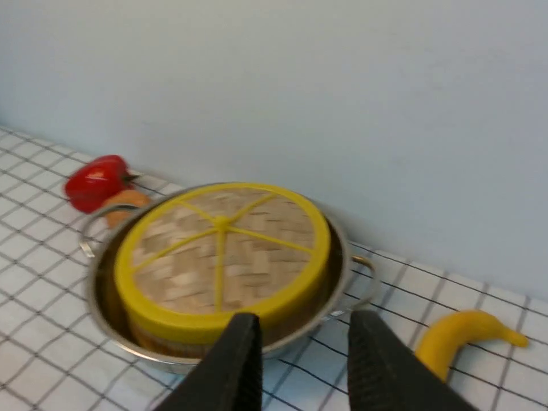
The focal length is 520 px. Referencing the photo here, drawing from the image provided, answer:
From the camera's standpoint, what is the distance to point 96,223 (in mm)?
724

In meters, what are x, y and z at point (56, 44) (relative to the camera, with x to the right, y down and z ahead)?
(-0.317, -0.235, 0.773)

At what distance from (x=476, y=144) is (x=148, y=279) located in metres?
0.360

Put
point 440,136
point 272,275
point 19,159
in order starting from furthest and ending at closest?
point 19,159, point 440,136, point 272,275

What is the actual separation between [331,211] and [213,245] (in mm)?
215

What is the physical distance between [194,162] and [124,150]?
0.457 feet

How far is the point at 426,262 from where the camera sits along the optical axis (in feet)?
2.132

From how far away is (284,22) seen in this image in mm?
567

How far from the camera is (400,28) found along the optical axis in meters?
0.509

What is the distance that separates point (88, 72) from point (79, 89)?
45 millimetres

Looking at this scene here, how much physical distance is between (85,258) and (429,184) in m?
0.436

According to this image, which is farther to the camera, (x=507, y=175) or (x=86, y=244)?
(x=86, y=244)

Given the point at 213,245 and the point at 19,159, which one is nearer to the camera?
the point at 213,245

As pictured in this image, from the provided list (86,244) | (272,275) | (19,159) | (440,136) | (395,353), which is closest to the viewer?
(395,353)

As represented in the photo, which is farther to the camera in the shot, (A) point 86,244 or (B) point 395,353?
(A) point 86,244

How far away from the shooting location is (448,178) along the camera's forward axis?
57.1cm

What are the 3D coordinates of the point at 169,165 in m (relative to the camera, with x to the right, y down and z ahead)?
(-0.158, -0.061, 0.793)

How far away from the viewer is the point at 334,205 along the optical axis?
2.212ft

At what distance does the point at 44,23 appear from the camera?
0.763 meters

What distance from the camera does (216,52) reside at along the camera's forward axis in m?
0.635

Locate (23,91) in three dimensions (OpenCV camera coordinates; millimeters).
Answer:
(-412, -188, 875)

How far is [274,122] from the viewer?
0.647 metres

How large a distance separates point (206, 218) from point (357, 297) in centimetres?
20.0
